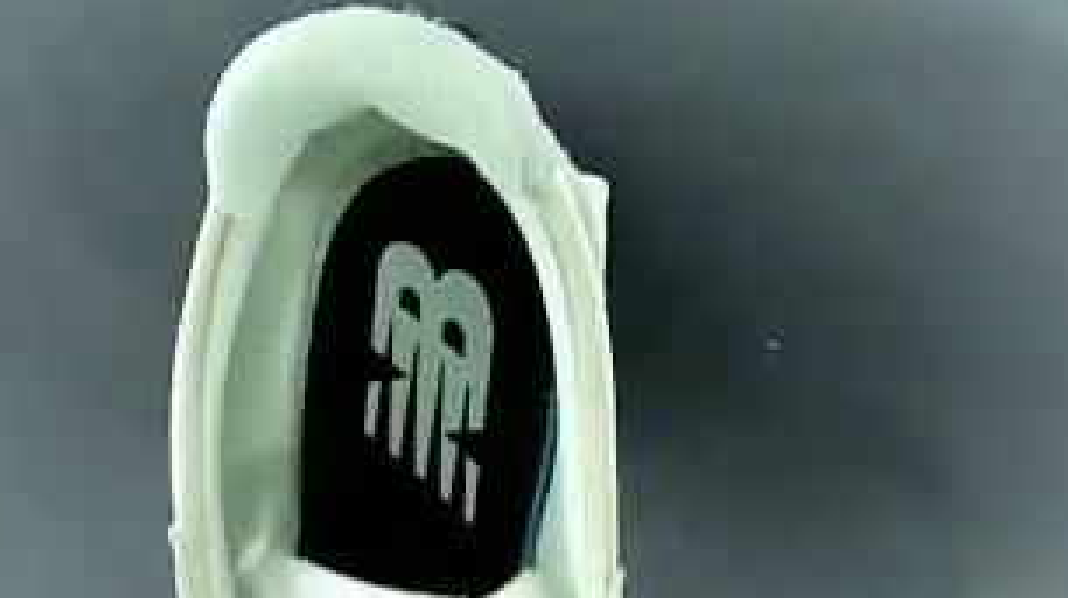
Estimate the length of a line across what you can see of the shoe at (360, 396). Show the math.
True size ~ 7.4 cm
Edges: (174, 404), (611, 386)
Size in pixels = sqrt((611 - 174)**2 + (404 - 386)**2) = 437 px
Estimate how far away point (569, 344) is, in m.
0.116
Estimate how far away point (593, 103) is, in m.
0.193
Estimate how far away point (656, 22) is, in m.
0.188
